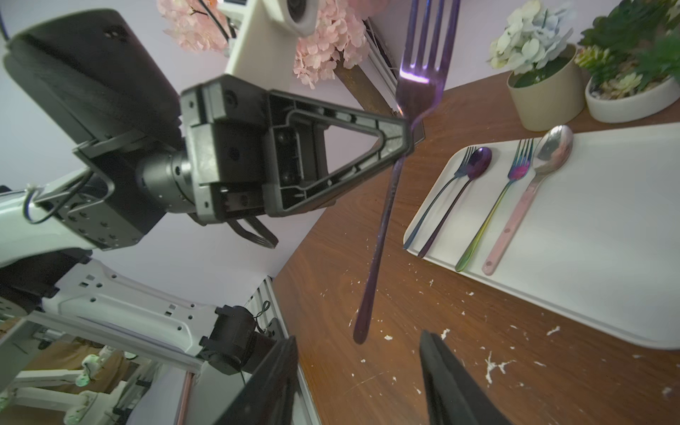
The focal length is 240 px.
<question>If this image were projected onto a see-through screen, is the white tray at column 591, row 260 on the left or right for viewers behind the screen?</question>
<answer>left</answer>
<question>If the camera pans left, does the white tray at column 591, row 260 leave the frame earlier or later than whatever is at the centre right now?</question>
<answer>earlier</answer>
